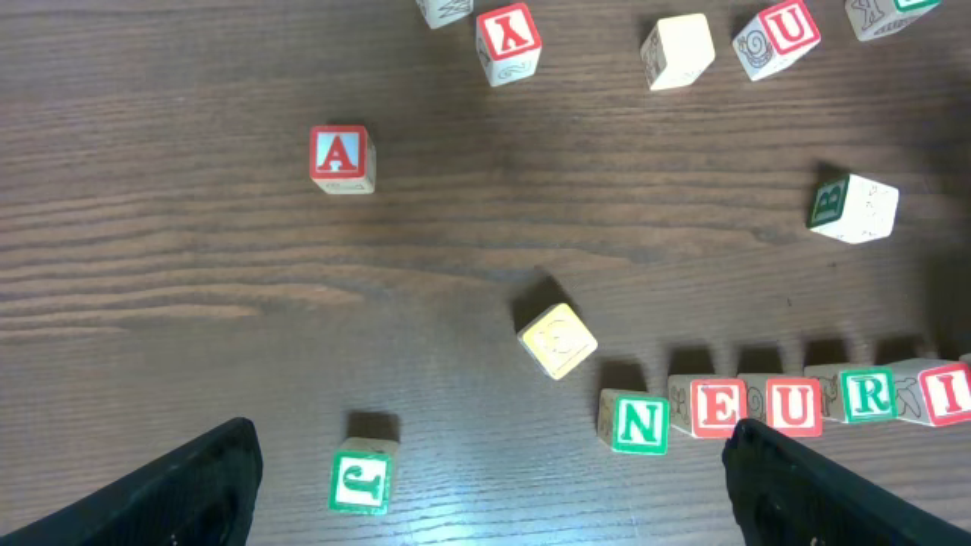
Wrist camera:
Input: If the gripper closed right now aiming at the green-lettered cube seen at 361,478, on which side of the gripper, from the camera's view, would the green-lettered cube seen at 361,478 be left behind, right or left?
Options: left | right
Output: left
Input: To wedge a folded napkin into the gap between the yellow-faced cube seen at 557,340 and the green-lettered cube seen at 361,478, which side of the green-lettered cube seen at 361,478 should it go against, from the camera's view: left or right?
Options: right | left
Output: right
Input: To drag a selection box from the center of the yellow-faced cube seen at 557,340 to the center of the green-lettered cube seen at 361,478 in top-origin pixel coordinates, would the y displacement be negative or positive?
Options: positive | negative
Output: positive
